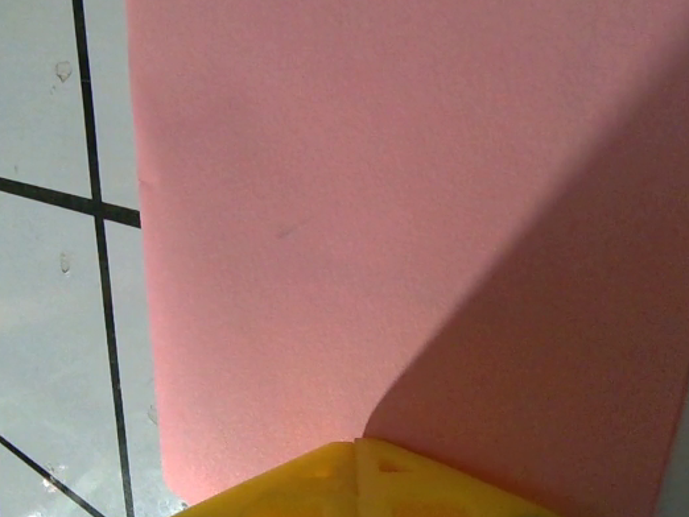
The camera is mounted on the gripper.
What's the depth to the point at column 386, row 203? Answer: 7.8 cm.
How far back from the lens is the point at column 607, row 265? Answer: 6.3 cm.
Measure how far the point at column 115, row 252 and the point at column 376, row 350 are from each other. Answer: 7.1 cm.
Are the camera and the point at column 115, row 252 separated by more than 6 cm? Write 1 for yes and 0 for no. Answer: 1
